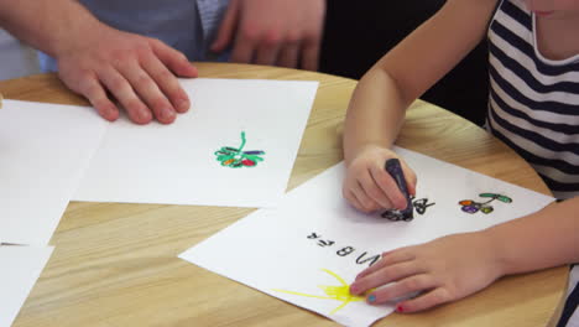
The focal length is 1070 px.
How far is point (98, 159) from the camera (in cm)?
121.4
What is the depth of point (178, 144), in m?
1.24
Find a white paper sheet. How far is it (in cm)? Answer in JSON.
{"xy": [198, 143], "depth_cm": 124.5}
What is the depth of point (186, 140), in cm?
125.2
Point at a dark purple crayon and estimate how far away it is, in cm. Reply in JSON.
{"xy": [401, 185], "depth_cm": 109.6}
